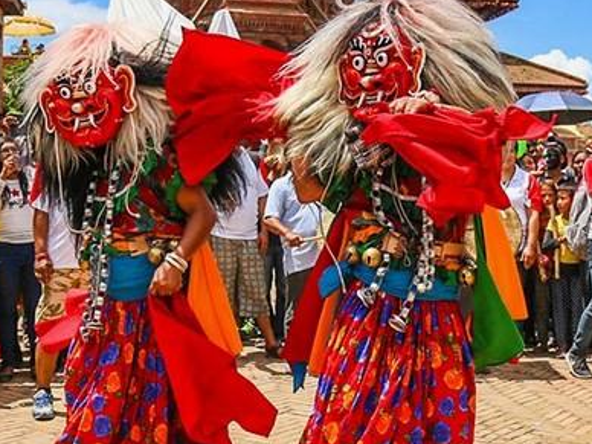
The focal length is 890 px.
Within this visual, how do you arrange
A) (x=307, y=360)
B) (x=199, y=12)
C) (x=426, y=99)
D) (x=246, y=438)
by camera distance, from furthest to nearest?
(x=199, y=12) > (x=246, y=438) > (x=307, y=360) > (x=426, y=99)

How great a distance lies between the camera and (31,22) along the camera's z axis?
27.2 metres

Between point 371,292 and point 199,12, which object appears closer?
point 371,292

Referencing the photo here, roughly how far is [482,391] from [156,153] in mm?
4305

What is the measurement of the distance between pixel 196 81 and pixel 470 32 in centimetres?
121

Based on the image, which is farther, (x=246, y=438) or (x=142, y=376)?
(x=246, y=438)

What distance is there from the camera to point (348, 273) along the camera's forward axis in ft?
12.3

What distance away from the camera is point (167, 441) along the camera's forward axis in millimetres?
4029

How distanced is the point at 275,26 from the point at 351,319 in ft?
64.7

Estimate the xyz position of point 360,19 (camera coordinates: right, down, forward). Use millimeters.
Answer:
(268, -837, 3653)

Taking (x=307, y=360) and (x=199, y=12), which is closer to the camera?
(x=307, y=360)

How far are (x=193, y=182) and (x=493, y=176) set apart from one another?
55.2 inches

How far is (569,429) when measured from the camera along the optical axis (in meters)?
5.96

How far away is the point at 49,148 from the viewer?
4.23m

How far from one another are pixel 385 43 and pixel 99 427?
2058mm

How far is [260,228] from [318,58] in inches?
217

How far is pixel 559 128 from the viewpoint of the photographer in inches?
818

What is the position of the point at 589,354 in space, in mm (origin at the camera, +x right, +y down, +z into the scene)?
(2876, 1299, 8668)

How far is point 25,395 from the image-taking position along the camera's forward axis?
7113 mm

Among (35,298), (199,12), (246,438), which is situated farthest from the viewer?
(199,12)

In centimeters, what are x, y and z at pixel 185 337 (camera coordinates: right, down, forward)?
(-50, 53, 404)

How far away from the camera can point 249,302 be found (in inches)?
332

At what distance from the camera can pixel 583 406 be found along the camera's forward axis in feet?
21.8
